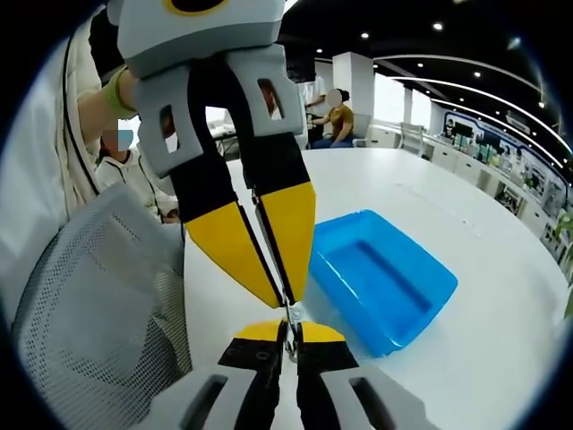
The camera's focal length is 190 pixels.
Query: Tell me the distance between the point at x=397, y=357 and the point at x=429, y=128. Give it in m. Tell me briefly.
Result: They're about 7.333 meters apart.
Query: Tell me the distance between the point at x=410, y=119 and the point at x=403, y=111. Give it in m. Tell me briefly.
Result: They're about 0.470 meters apart.
Query: Tell me the distance between the point at x=135, y=288 and the point at x=252, y=119. Give it in m. Tell me briefly.
Result: They're about 0.230 meters apart.
Query: Does the point at x=135, y=288 or the point at x=429, y=128 sit farther from the camera? Tell me briefly.
Result: The farther one is the point at x=429, y=128.
Query: Which has more distance from the camera: the point at x=403, y=111 or the point at x=287, y=87? Tell me briefly.
Result: The point at x=403, y=111 is further away.
Query: Of the point at x=410, y=119 and the point at x=397, y=357, which has the smaller depth? Tell me briefly.
Result: The point at x=397, y=357, by the look of it.
Query: Depth to the point at x=252, y=119, please. Give it in m. Tell me briefly.
Result: I'd say 0.063 meters.
